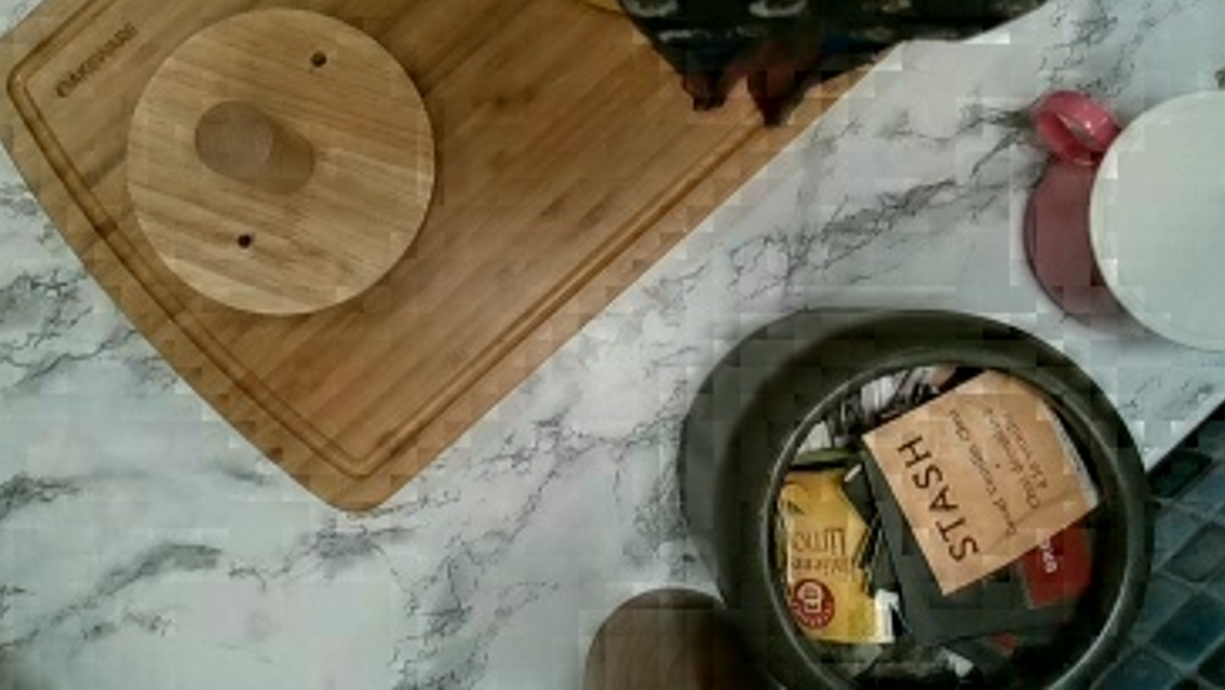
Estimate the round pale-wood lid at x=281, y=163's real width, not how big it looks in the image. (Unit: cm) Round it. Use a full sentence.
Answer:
The round pale-wood lid at x=281, y=163 measures 14 centimetres across.
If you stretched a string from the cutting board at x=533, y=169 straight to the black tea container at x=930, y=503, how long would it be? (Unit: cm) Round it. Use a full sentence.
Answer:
The vector from the cutting board at x=533, y=169 to the black tea container at x=930, y=503 has a length of 24 centimetres.
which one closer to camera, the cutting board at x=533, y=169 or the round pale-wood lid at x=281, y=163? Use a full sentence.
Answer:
Of the cutting board at x=533, y=169 and the round pale-wood lid at x=281, y=163, the shallower in depth is the round pale-wood lid.
